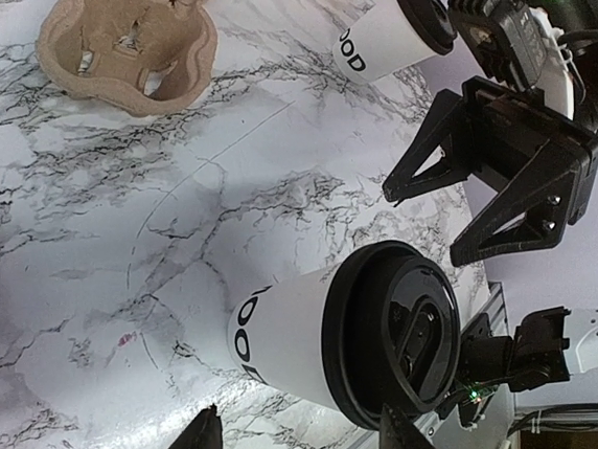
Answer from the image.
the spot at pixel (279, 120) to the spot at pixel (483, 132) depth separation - 8.2 centimetres
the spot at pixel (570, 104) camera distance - 15.1 centimetres
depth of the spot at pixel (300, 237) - 27.2 centimetres
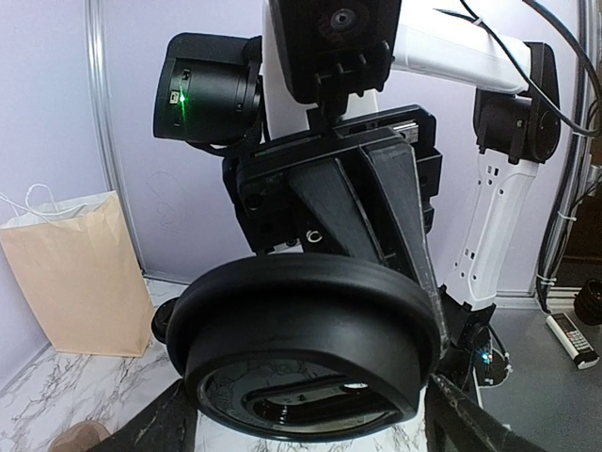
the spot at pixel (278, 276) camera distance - 7.1 centimetres
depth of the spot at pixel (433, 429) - 8.1 centimetres
